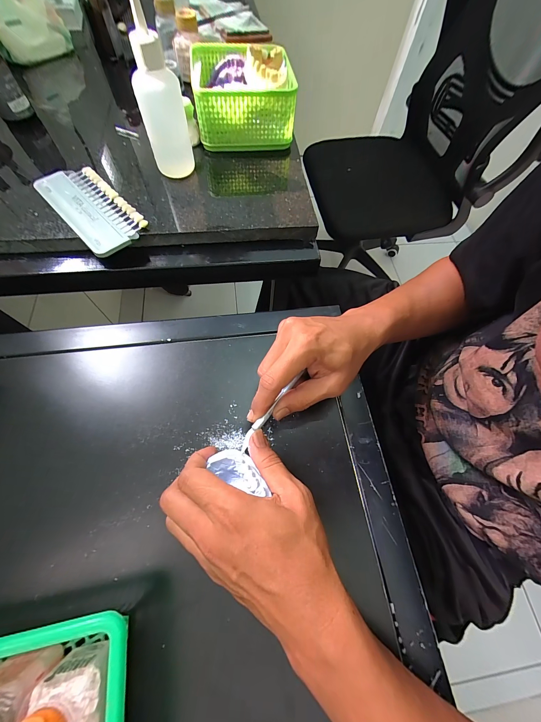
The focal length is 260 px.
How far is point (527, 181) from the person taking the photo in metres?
0.267

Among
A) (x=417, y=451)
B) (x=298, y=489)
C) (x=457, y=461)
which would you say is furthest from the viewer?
(x=417, y=451)

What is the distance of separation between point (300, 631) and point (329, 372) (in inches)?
7.54

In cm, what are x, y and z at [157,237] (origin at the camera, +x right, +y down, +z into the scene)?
(-13.2, -14.4, 30.6)

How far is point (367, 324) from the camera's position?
0.287 metres

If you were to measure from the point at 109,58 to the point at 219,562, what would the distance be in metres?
0.780

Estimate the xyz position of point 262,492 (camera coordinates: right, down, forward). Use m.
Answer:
(-0.006, 0.109, 0.219)

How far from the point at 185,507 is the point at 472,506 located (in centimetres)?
31.3

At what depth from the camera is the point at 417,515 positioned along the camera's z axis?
354 millimetres

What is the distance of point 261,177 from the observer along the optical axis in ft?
1.354

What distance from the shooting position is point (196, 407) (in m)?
0.292

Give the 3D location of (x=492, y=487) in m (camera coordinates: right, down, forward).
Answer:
(0.248, 0.141, 0.293)

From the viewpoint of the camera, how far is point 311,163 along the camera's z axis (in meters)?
1.027

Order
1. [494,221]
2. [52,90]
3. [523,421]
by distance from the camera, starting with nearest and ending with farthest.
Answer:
[523,421] → [494,221] → [52,90]

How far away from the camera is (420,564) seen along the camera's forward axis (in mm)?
335

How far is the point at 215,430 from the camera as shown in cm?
28.5

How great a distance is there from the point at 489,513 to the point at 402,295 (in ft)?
0.856

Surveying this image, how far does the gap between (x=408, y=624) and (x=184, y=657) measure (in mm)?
190

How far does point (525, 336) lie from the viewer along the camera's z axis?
23.7 centimetres

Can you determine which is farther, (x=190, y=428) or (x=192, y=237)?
(x=192, y=237)

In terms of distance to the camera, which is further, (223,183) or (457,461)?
(223,183)

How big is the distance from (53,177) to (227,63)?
292 millimetres
